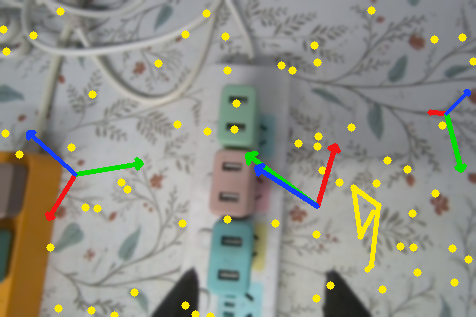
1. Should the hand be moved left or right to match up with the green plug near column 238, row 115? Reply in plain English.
It's left for the green plug near column 238, row 115.
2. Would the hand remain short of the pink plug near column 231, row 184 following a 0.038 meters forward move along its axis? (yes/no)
Yes
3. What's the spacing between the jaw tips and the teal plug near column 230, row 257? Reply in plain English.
0.055 meters in a straight line.
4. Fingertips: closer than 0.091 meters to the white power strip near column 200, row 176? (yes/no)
No
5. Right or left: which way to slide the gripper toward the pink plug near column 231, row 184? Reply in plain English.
The pink plug near column 231, row 184? left.
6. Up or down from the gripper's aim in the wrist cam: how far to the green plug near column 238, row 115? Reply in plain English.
You need 0.034 meters up.
